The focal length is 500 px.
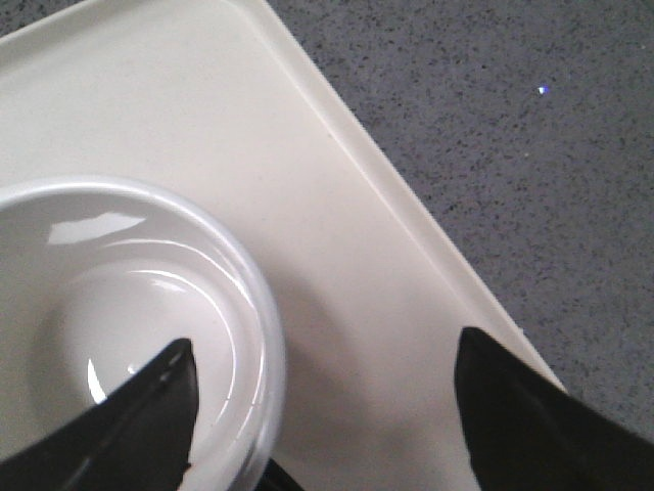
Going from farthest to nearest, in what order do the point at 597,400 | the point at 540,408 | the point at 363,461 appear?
1. the point at 597,400
2. the point at 363,461
3. the point at 540,408

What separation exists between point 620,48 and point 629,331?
0.529ft

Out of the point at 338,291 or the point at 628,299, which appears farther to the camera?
the point at 628,299

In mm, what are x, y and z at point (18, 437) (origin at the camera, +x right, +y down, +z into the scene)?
(-107, 71, 177)

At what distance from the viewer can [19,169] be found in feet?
0.675

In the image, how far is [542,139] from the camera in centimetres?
26.4

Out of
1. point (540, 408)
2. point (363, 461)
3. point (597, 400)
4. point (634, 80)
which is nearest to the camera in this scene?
point (540, 408)

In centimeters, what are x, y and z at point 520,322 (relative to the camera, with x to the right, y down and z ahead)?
(9.2, 4.2, 23.6)

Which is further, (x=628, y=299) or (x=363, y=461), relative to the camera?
(x=628, y=299)

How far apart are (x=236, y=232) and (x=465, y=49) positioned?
0.515 ft

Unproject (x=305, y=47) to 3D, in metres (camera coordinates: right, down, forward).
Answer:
(-0.009, -0.091, 0.249)

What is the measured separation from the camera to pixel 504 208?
24.9 centimetres

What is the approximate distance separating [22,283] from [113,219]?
0.186ft

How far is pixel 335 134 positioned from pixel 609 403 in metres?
0.179

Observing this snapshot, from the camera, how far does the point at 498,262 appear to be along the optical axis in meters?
0.241

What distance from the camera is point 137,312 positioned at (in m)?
0.200

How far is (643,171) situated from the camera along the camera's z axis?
0.272m

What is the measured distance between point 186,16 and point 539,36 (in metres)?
0.188

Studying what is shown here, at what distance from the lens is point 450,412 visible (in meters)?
0.216

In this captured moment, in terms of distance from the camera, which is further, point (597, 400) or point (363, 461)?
point (597, 400)

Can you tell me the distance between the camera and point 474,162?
25.2 cm

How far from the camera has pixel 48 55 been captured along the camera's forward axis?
0.716ft

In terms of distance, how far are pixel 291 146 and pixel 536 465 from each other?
0.582 ft
